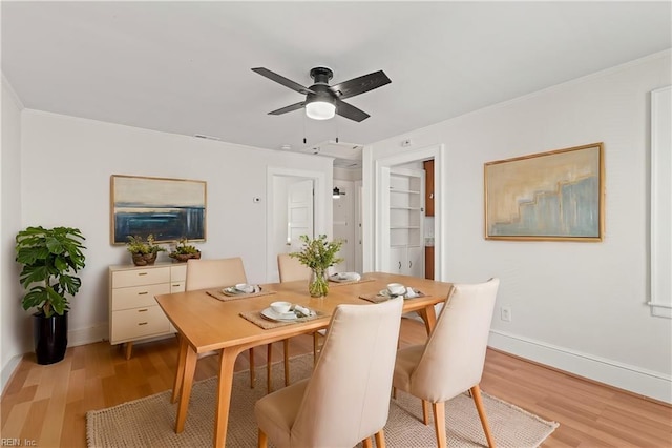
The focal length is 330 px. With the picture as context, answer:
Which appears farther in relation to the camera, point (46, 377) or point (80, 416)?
point (46, 377)

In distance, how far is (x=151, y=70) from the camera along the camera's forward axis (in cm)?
236

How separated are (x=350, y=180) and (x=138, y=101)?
13.1 feet

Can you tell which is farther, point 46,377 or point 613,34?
point 46,377

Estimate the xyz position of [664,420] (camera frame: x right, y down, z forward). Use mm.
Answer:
(2005, 1197, 2033)

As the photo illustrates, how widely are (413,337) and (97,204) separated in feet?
11.8

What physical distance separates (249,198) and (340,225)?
2130mm

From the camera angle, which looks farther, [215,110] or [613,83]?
[215,110]

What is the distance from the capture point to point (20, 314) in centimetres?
306

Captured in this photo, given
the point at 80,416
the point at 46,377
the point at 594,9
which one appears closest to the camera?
the point at 594,9

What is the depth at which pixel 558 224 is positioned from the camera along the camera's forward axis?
2.73 m

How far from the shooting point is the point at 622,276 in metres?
2.42

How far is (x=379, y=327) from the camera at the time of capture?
1.24 meters

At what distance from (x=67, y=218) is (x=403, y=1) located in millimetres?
3618

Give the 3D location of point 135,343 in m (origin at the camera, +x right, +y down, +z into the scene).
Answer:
(-2.08, 1.24, 3.46)

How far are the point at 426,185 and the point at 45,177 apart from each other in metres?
4.80

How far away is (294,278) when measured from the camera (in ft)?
9.51

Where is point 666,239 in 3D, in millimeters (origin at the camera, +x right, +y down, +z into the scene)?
(2196, 101, 2213)

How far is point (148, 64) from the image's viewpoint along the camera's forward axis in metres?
2.27

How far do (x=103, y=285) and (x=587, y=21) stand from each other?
456cm

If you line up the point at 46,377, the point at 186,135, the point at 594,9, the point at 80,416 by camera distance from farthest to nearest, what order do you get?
the point at 186,135, the point at 46,377, the point at 80,416, the point at 594,9

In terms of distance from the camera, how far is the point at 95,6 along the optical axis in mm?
1691

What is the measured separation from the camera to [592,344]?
8.41 ft
